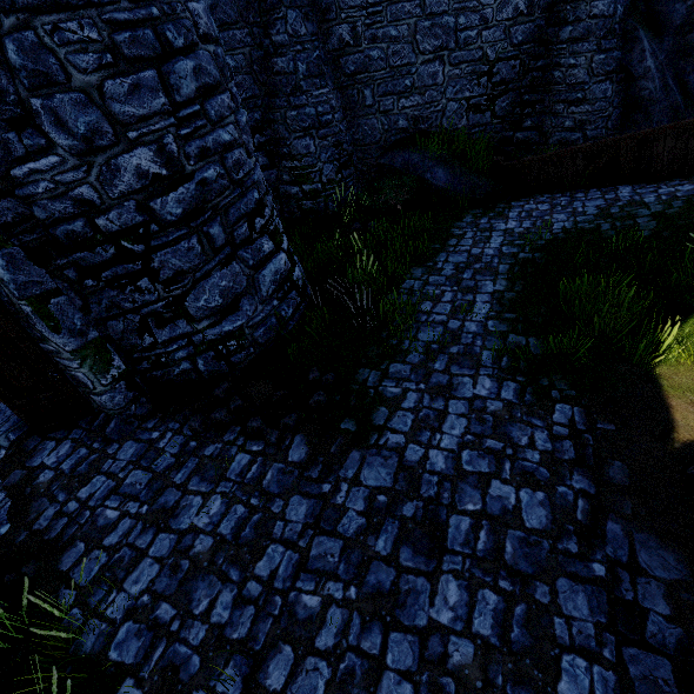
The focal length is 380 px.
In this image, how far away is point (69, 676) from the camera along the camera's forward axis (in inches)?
138

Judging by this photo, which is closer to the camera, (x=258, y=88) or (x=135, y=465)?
(x=135, y=465)

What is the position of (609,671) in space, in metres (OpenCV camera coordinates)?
(2.01, 2.46, 2.89)

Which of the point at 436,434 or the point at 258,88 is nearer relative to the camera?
the point at 436,434

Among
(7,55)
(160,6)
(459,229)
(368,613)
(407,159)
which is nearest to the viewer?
(368,613)

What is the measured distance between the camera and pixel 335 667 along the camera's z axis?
3200 millimetres

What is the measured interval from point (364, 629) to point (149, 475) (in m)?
3.32

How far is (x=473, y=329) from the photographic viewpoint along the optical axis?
249 inches

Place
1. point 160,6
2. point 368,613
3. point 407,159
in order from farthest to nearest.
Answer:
point 407,159, point 160,6, point 368,613

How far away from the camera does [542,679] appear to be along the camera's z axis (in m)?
2.91

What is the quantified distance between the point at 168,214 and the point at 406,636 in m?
5.42

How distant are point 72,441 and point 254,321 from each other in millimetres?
3209

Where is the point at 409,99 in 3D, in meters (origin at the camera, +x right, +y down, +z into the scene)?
(1.93, -7.52, 11.23)

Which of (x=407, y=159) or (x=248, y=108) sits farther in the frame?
(x=407, y=159)

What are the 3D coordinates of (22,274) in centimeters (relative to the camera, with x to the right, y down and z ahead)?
(-364, -82, 428)

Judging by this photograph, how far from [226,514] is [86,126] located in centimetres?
465

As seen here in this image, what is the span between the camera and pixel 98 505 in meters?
4.82

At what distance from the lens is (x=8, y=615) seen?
3977 mm

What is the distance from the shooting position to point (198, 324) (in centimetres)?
594

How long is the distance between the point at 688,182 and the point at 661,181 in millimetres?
766

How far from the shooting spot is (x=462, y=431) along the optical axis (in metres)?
4.77

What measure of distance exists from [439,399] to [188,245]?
416 cm

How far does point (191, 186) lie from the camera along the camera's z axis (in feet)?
16.8
